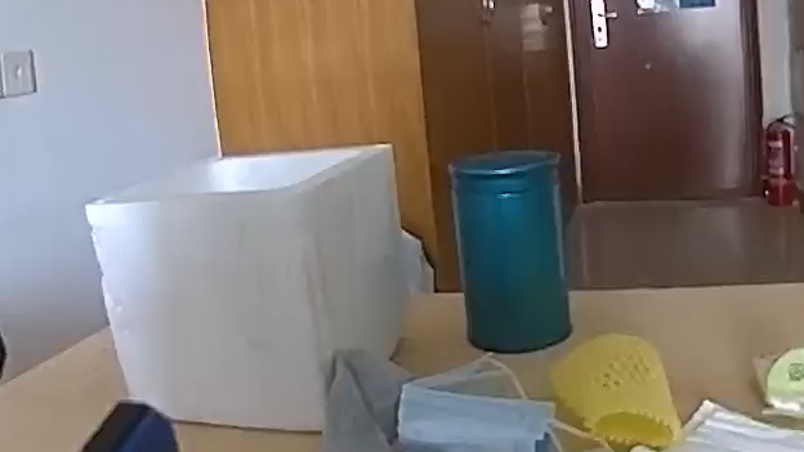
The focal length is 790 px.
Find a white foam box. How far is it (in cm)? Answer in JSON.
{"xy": [244, 269], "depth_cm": 47.1}
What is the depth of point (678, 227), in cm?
379.5
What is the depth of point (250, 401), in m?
0.491
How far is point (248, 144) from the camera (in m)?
2.021
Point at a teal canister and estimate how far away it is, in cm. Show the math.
Location: (508, 193)
Endpoints: (459, 255), (562, 248)
Size in pixels = √((562 − 459)² + (255 − 248)²) = 103 px
Real size ≈ 7.9 cm
Depth = focal length × real size ÷ size in pixels = 790 × 7.9 ÷ 103 = 60.6 cm
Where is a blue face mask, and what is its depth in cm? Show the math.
Location: (465, 414)
Endpoints: (398, 405), (552, 417)
Size in pixels = √((552 − 398)² + (417 − 405)²) = 154 px
Real size ≈ 8.7 cm
Depth = focal length × real size ÷ size in pixels = 790 × 8.7 ÷ 154 = 44.6 cm
